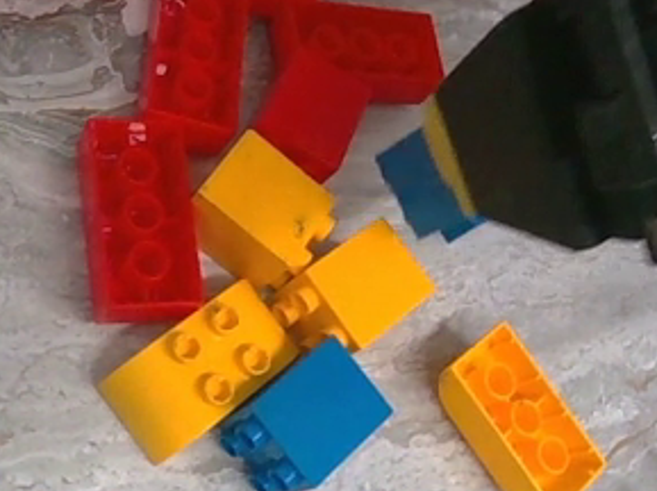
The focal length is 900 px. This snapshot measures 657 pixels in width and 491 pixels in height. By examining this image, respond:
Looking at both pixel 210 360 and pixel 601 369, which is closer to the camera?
pixel 210 360

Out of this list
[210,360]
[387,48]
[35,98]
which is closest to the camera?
[210,360]

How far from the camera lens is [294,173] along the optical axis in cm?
29.9

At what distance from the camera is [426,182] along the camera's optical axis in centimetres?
28.9

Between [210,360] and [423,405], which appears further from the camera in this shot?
[423,405]

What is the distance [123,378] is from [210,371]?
2.7cm

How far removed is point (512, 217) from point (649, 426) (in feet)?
0.597

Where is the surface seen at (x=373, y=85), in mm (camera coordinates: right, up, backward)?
(17, 61, -345)

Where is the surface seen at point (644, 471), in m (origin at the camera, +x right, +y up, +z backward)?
(0.126, -0.090, -0.363)

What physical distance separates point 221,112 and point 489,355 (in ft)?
0.433

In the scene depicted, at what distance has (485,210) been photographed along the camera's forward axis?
23.8 centimetres

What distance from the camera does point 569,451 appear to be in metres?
0.332

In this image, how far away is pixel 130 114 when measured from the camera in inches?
12.41

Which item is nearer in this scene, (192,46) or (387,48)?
(192,46)

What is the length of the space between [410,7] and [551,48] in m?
0.195

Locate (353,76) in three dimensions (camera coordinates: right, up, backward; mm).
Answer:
(9, 63, -336)

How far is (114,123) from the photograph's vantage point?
0.937ft

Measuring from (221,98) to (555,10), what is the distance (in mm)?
140

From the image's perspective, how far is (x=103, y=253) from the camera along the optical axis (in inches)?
10.71

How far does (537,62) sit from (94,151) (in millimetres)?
143

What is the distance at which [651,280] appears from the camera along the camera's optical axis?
40.0 cm

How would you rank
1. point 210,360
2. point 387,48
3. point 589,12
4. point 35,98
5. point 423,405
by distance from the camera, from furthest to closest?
point 387,48
point 423,405
point 35,98
point 210,360
point 589,12

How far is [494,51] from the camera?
0.697 ft
